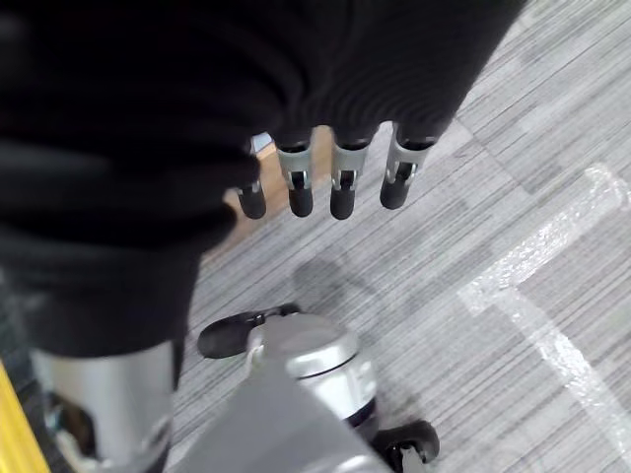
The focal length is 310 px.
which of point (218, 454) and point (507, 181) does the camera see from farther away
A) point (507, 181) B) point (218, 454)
A
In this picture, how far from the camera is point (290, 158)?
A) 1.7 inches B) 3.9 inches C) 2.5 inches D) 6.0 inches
D
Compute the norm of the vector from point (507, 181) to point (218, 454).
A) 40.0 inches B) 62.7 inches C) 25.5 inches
C
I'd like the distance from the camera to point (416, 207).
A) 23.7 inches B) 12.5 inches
A
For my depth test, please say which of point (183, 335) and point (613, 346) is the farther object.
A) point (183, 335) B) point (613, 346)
B
